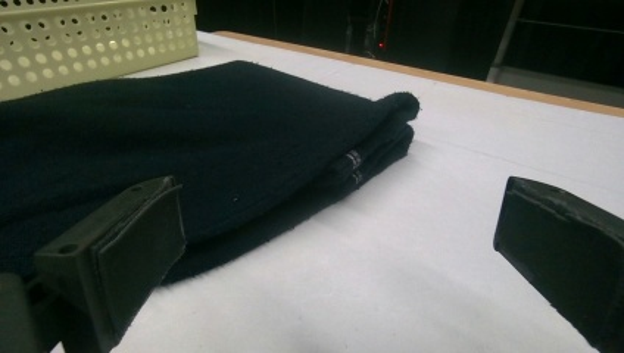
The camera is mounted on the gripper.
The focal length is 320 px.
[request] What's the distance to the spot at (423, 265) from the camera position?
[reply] 0.168 meters
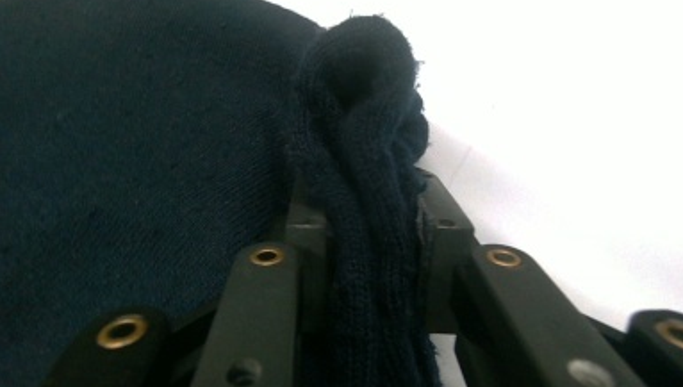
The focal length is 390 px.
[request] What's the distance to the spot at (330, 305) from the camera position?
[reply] 0.077 meters
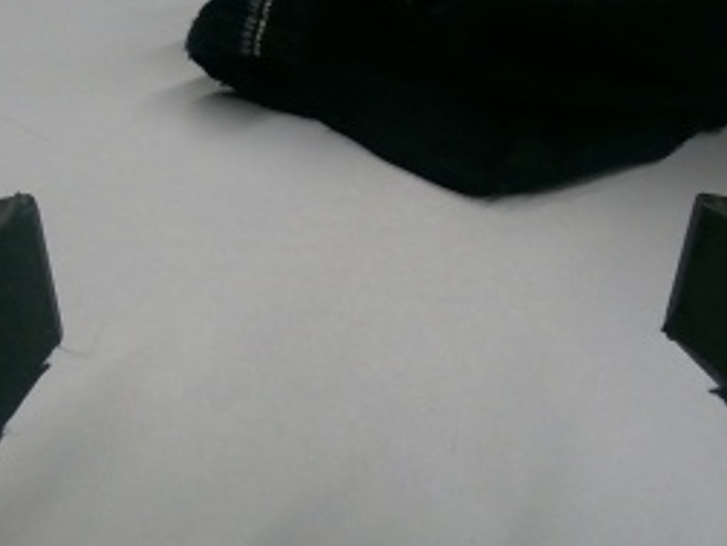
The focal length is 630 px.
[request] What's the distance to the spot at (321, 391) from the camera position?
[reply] 0.159 meters
